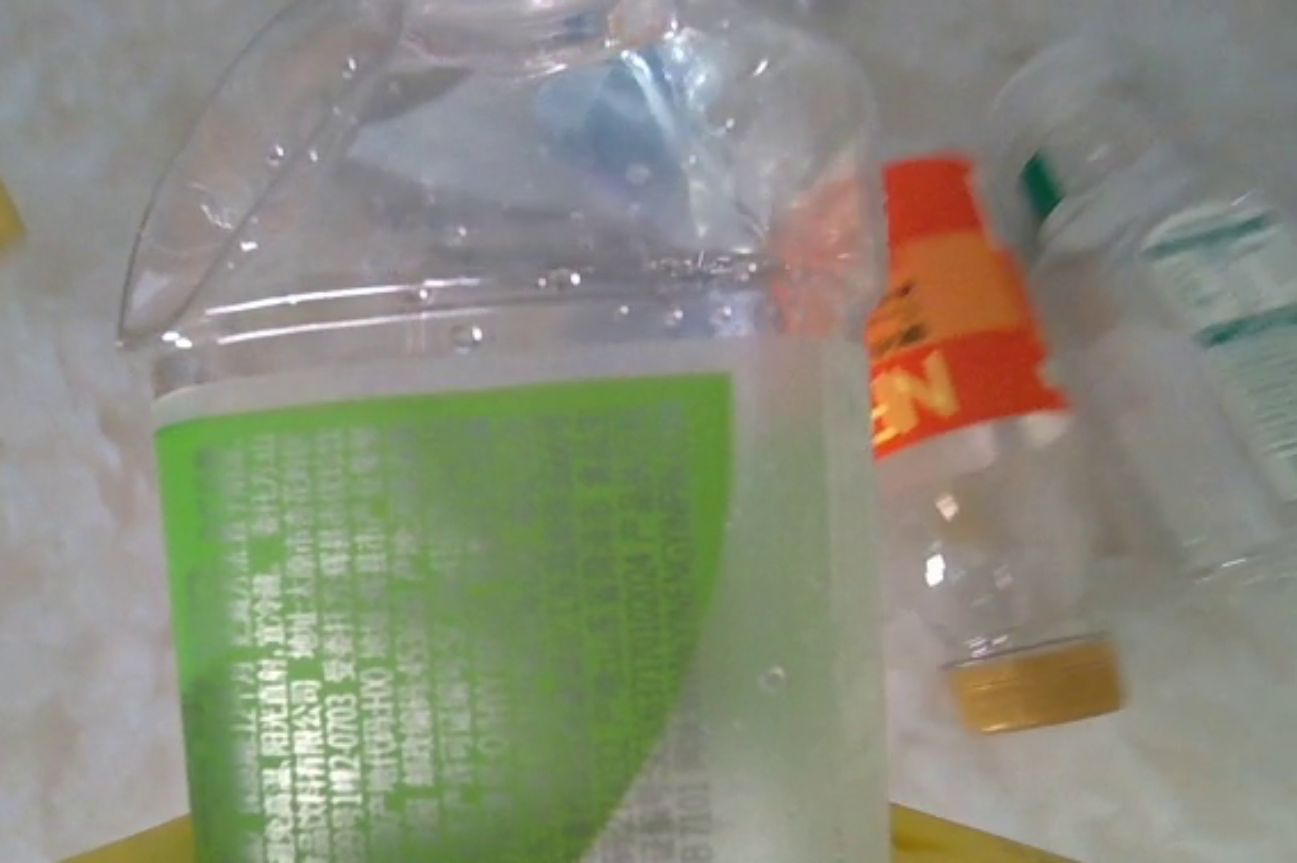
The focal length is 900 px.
(1) Rejecting the object shown higher in the frame, which of the orange-label bottle @ (x=960, y=352) or the gold cap @ (x=1056, y=683) would be chosen?
Solution: the gold cap
(2) If you index the photo as a matrix with rows counted from the top, does the orange-label bottle @ (x=960, y=352) sit in a later row than the gold cap @ (x=1056, y=683)?
Solution: no
(3) To keep the orange-label bottle @ (x=960, y=352) in the shot while discarding one half, right or left, which half goes?
Solution: left
(4) Suppose the lens faces south horizontally: is the orange-label bottle @ (x=960, y=352) more to the east or west of the image centre?
Solution: west
